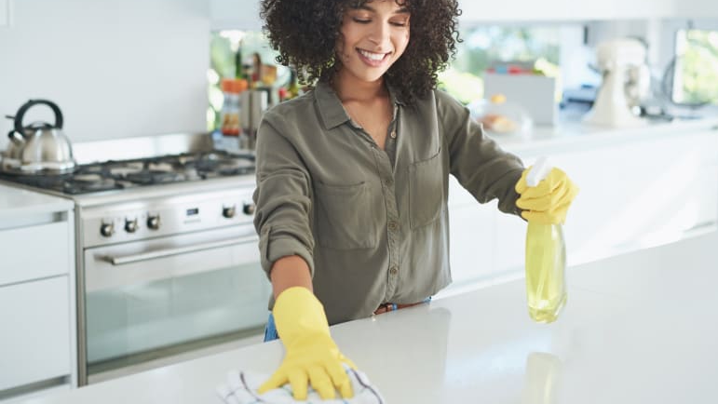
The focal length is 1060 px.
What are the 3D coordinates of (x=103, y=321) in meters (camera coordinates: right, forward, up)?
(-0.68, 2.80, -0.32)

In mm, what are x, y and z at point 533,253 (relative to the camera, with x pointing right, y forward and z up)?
(272, 1650, -81)

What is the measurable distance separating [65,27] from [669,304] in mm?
2190

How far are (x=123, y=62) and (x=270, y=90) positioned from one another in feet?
1.63

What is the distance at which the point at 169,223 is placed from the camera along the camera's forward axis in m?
2.87

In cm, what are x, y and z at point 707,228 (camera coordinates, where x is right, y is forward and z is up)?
(153, 465, -12)

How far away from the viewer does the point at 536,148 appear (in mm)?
3826

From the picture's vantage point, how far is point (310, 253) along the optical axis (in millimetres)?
1593

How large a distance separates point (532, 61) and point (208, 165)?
180 centimetres

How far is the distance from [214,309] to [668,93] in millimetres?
2663

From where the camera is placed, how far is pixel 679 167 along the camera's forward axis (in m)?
4.43

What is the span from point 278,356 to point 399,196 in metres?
0.45

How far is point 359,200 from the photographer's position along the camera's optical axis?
1816 mm

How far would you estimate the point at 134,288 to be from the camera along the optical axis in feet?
9.32

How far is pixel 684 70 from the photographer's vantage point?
4.84 meters

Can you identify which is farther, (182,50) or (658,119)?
(658,119)

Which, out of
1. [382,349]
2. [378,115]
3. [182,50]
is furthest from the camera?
[182,50]

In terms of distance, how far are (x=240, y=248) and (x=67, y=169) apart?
551 mm

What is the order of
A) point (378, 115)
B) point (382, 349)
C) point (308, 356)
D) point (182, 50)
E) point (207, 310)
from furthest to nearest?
1. point (182, 50)
2. point (207, 310)
3. point (378, 115)
4. point (382, 349)
5. point (308, 356)

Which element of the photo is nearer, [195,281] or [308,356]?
[308,356]

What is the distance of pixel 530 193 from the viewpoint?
64.9 inches

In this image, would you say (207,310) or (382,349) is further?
(207,310)

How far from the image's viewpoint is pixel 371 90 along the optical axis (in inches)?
74.7
